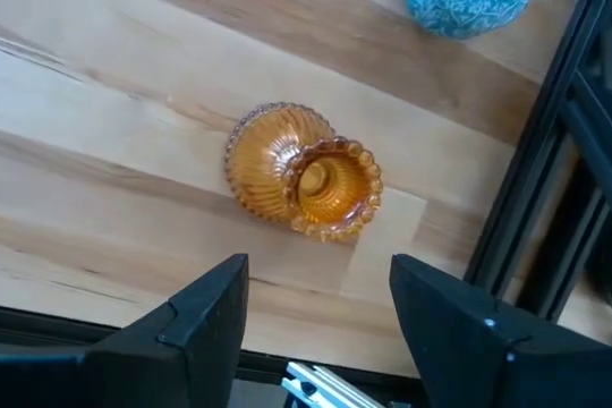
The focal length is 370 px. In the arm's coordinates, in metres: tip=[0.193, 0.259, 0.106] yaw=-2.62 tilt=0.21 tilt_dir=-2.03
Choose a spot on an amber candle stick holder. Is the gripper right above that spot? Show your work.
Amber candle stick holder: pixel (303, 173)
Where the gripper would land: (303, 235)
Offset right in the picture ≈ 0.000 m
Offset up in the picture ≈ 0.023 m
Picture right, in the arm's axes = (cos(yaw), sin(yaw)) = (cos(-2.62), sin(-2.62)) = (-0.867, -0.498)
Picture up, in the arm's axes = (-sin(yaw), cos(yaw)) = (0.498, -0.867)
Move = offset right × picture right + offset up × picture up = 0.000 × (-0.867, -0.498) + 0.023 × (0.498, -0.867) = (0.011, -0.020) m
Target = tip + move = (0.193, 0.259) + (0.011, -0.020) = (0.204, 0.239) m
Length of the move = √(0.011² + (-0.020)²) = 0.023 m
Lined up (within 0.02 m)? 0.023 ≥ 0.02, so no
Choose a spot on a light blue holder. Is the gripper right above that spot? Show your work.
Light blue holder: pixel (457, 18)
Where the gripper would land: (303, 235)
Offset right in the picture ≈ 0.092 m
Offset up in the picture ≈ 0.091 m
Picture right, in the arm's axes = (cos(yaw), sin(yaw)) = (cos(-2.62), sin(-2.62)) = (-0.867, -0.498)
Picture up, in the arm's axes = (-sin(yaw), cos(yaw)) = (0.498, -0.867)
Move = offset right × picture right + offset up × picture up = 0.092 × (-0.867, -0.498) + 0.091 × (0.498, -0.867) = (-0.034, -0.125) m
Target = tip + move = (0.193, 0.259) + (-0.034, -0.125) = (0.159, 0.134) m
Length of the move = √((-0.034)² + (-0.125)²) = 0.130 m
Lined up (within 0.02 m)? 0.130 ≥ 0.02, so no
